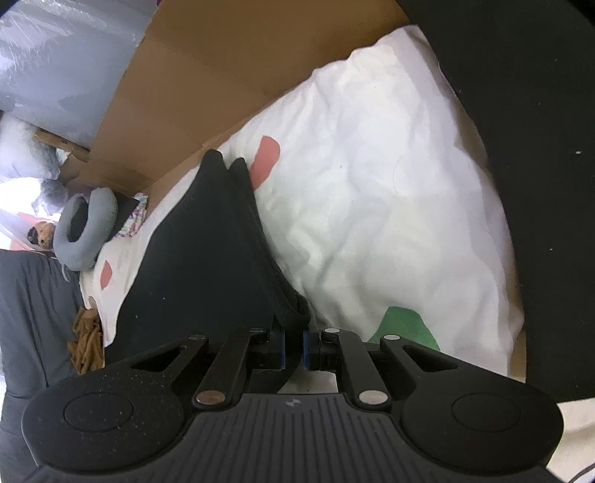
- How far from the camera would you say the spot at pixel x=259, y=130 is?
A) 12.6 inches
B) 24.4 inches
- A
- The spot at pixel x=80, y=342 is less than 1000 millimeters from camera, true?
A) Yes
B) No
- A
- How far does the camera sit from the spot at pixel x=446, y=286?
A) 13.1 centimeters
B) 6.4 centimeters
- A
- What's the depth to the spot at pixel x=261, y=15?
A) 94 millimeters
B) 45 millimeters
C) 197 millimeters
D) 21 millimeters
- C
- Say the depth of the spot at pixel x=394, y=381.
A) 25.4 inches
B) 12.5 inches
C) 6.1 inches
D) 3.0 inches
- D
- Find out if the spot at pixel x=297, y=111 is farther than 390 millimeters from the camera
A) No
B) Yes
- A
